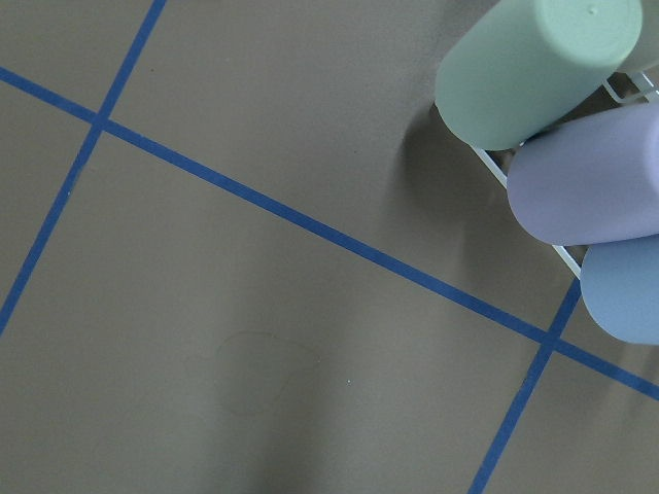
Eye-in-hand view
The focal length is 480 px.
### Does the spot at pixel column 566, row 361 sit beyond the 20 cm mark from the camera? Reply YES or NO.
YES

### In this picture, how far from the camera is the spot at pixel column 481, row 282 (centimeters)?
36.0 cm

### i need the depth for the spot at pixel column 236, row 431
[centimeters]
36.9 cm

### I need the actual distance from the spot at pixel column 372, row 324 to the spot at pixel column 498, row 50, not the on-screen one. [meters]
0.209 m

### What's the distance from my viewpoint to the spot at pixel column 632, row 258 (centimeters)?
26.1 cm

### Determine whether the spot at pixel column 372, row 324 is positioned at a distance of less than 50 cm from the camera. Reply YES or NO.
YES

